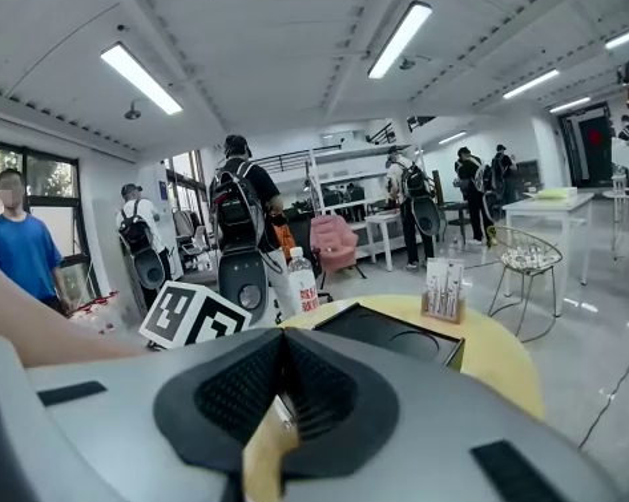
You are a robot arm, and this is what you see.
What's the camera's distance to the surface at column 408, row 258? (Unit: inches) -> 104.0
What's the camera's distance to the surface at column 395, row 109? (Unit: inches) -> 131.7
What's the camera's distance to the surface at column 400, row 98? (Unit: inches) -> 127.3
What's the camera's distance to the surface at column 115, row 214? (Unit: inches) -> 75.9
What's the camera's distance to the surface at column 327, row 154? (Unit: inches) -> 115.0
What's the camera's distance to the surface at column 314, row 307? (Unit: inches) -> 19.7
